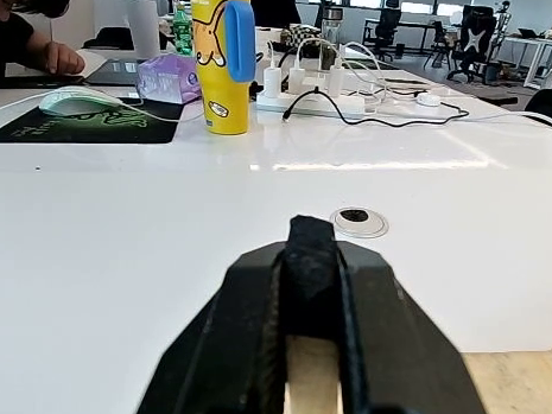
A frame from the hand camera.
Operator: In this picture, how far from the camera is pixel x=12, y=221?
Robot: Around 335 mm.
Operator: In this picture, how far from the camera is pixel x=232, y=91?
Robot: Around 570 mm.
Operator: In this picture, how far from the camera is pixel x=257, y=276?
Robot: Around 76 mm.
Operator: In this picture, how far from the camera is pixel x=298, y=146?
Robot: Around 550 mm.
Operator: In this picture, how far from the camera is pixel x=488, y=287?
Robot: Around 264 mm.
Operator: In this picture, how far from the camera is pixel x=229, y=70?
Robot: Around 545 mm.
